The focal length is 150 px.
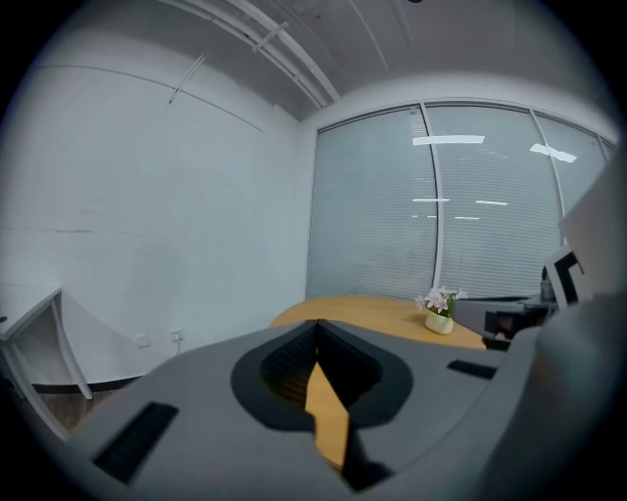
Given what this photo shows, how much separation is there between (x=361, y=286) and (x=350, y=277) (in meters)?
0.108

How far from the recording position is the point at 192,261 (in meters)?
0.770

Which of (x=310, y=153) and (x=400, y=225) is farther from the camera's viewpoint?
(x=310, y=153)

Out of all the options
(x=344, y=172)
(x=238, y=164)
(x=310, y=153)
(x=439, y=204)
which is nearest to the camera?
(x=439, y=204)

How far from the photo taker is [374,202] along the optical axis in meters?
1.024

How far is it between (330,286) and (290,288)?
41.9 cm

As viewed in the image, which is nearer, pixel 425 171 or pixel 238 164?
pixel 425 171

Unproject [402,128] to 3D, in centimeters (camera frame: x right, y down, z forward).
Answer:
(69.6, -97.3, 86.7)

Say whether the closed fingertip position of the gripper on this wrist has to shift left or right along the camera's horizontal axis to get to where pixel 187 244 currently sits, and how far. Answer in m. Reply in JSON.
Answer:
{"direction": "left", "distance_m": 0.786}

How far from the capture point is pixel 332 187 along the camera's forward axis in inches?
47.49

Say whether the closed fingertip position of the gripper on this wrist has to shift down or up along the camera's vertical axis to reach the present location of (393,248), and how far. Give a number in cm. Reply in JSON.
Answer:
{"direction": "up", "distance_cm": 7.2}

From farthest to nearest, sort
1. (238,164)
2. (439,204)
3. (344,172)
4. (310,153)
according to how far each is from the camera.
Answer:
(310,153) > (344,172) > (238,164) > (439,204)

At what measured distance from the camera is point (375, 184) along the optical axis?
1014 millimetres

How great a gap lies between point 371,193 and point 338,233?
40.7 centimetres

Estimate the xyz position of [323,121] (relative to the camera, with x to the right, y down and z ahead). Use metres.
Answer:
(0.095, -1.322, 1.223)

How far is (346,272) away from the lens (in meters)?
1.146

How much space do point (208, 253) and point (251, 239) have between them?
0.342m

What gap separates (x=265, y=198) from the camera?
117.0cm

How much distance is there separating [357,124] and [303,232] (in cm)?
112.2

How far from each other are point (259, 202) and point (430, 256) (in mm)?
1326

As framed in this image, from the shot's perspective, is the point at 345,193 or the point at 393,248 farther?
the point at 345,193

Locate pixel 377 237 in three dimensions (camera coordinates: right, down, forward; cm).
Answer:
(45.7, -9.7, 101.8)

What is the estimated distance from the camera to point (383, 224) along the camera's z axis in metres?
0.993

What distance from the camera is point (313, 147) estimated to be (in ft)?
4.219

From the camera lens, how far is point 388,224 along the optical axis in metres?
0.975

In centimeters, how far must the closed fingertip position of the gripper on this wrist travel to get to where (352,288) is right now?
107.3

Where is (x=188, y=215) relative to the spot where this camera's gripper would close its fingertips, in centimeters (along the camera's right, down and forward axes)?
(-77.8, -26.8, 61.9)
